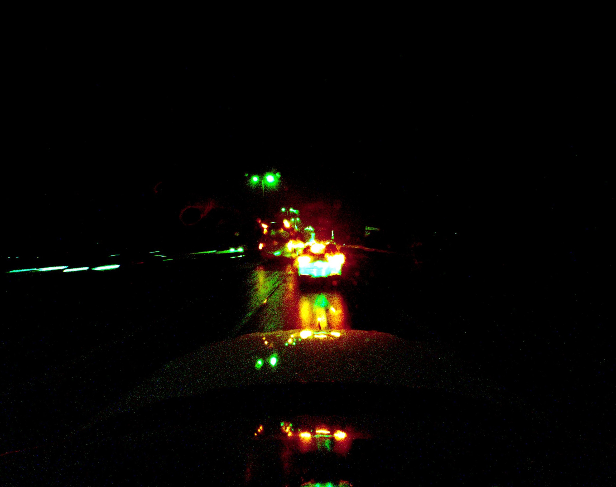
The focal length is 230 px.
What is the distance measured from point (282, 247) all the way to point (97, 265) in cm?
1067

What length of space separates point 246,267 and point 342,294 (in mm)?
9109

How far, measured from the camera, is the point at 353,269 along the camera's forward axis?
514 inches

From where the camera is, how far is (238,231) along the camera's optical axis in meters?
78.8

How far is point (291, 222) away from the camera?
720 inches

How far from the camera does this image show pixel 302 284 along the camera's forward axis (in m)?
8.38

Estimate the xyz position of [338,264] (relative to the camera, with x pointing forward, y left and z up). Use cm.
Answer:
(843, -96, -80)

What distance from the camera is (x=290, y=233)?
18111 mm

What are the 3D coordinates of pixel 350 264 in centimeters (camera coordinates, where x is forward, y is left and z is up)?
(1566, -258, -151)

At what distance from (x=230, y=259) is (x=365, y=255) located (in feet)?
45.6

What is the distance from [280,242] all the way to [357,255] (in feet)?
41.9

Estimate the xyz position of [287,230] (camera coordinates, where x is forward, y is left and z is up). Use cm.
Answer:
(1819, 195, 88)

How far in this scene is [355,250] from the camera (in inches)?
1379

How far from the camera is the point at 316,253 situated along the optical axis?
8.44 m

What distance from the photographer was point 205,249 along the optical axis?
35.3m

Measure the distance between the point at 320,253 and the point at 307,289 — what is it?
4.73 feet

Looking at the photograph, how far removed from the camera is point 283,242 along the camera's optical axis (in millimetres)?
18112

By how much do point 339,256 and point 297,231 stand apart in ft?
55.7
